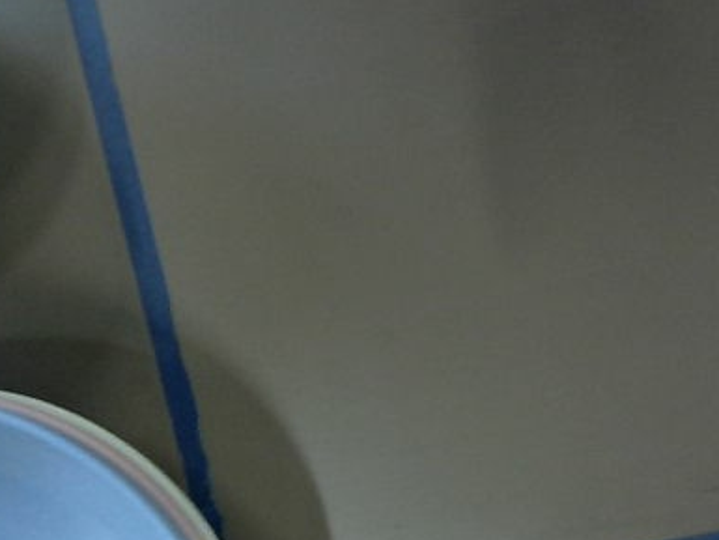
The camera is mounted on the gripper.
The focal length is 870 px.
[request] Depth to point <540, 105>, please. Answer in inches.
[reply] 10.6in
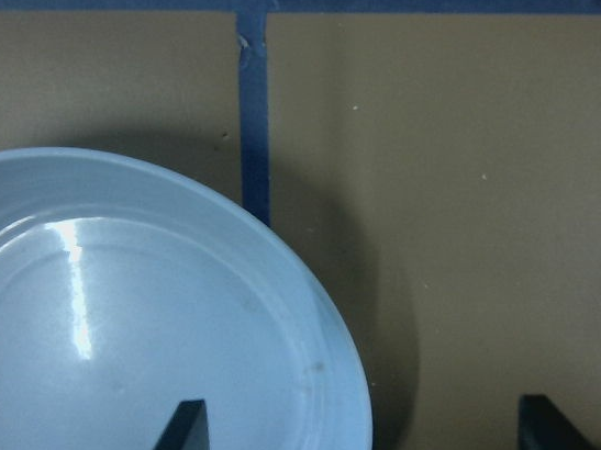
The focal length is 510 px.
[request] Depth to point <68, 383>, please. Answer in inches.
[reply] 8.1in
